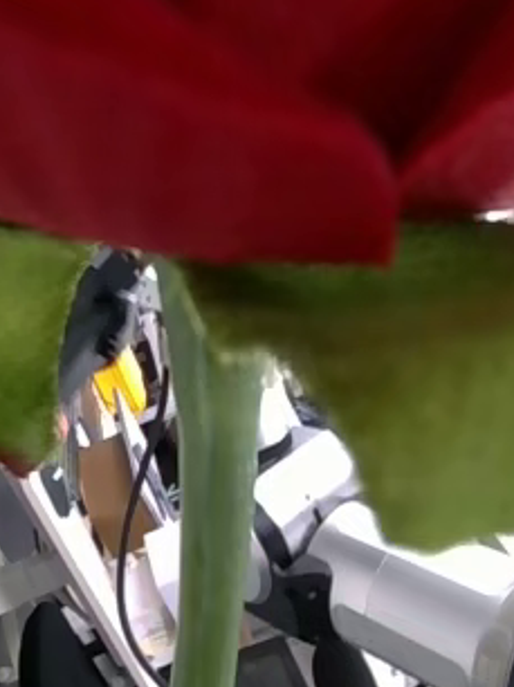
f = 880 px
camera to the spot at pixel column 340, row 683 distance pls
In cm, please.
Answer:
240.6 cm.
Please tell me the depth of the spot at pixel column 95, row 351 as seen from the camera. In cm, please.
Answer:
41.7 cm.
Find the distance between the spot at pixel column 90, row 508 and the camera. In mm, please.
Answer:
1715 mm.
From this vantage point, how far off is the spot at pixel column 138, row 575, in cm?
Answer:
172.8 cm.
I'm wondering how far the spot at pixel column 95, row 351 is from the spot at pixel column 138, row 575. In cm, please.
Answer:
139.9 cm.
